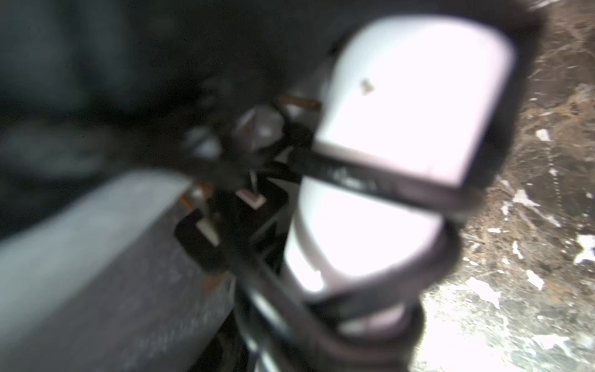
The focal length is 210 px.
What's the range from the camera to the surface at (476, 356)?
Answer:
About 19.9cm
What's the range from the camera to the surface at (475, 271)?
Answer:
About 20.8cm
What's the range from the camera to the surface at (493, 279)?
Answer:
About 19.9cm
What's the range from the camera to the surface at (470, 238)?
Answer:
About 21.4cm
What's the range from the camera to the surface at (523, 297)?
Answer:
About 18.6cm
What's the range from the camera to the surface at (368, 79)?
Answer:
About 5.0cm
